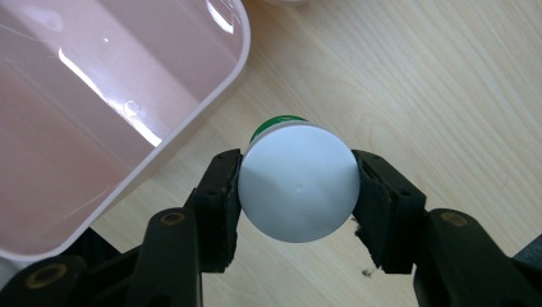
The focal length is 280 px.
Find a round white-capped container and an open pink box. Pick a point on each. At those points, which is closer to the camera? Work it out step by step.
Round white-capped container: at (298, 182), depth ≈ 8.1 cm
Open pink box: at (122, 102), depth ≈ 23.8 cm
Compare the depths: 8.1 < 23.8
Closer to the camera: round white-capped container
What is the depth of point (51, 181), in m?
0.245
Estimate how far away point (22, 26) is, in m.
0.222
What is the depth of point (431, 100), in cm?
25.6
